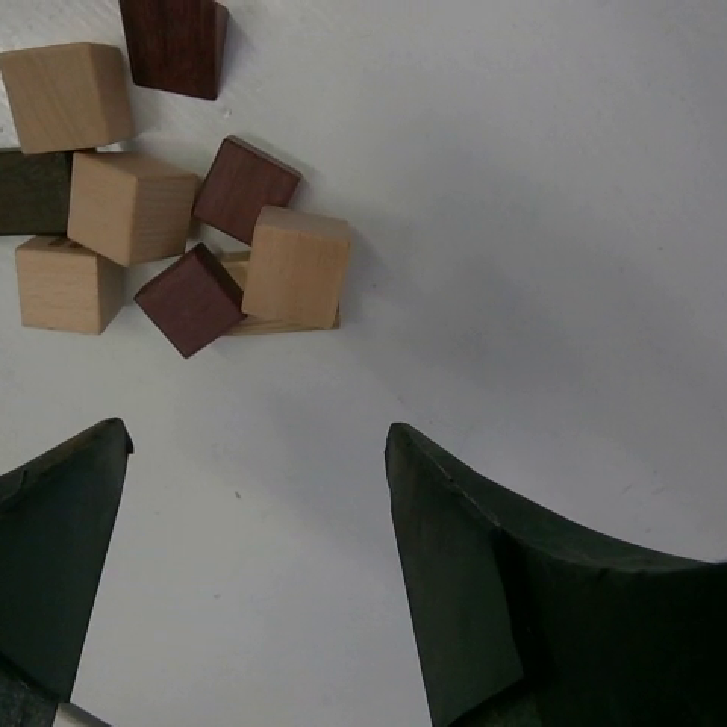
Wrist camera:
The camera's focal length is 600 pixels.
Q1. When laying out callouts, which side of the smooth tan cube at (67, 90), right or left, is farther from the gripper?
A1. Left.

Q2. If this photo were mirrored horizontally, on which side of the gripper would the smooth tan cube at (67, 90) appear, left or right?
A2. Right.

